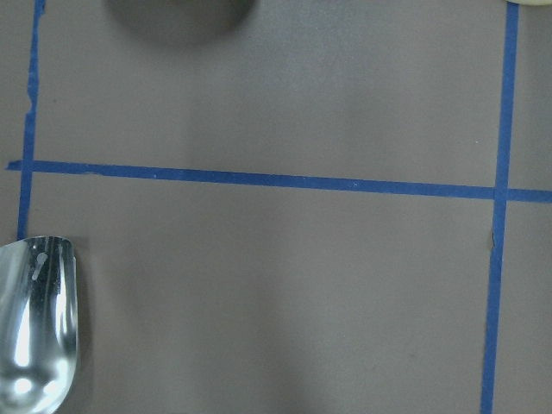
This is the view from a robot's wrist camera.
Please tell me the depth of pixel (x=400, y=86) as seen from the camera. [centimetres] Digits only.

33.2

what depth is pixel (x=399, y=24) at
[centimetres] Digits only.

33.2

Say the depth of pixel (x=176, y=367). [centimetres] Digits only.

34.2

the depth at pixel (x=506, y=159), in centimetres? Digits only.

32.9

